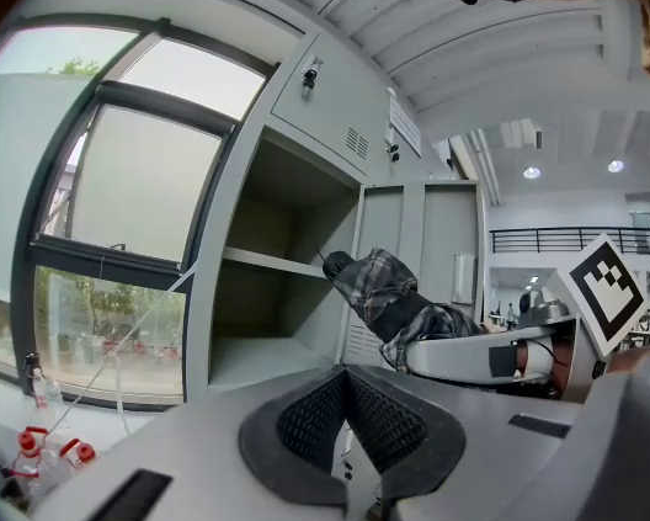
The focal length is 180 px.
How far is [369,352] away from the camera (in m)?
0.34

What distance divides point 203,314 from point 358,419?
237mm

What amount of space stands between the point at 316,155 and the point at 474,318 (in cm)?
42.8

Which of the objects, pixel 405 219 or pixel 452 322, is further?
pixel 405 219

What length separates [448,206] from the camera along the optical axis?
0.33 metres

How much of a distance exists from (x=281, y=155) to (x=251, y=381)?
0.43 meters

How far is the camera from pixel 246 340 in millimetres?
470

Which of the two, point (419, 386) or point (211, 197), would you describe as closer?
point (419, 386)

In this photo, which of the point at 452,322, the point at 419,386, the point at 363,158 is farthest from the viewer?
the point at 363,158

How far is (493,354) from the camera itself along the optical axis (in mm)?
80

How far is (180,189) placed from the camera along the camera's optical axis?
81.6 centimetres

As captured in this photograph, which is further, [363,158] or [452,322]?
[363,158]

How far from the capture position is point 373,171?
45.6 centimetres

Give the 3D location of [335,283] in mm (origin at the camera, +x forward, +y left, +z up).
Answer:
(197, -11, -25)

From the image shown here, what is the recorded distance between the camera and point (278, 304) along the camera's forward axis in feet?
2.26

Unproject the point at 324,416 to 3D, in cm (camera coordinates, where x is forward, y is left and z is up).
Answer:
(7.5, 0.2, -7.8)

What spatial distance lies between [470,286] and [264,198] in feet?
2.18

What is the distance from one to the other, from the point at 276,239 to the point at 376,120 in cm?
53.6

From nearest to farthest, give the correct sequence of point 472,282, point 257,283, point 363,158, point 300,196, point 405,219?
point 472,282 < point 405,219 < point 363,158 < point 300,196 < point 257,283

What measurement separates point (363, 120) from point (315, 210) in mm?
308

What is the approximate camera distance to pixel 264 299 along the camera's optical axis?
2.252 feet

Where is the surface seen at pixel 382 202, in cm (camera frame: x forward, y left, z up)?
(40.1, -12.7, 13.3)

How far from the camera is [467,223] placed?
0.984 ft
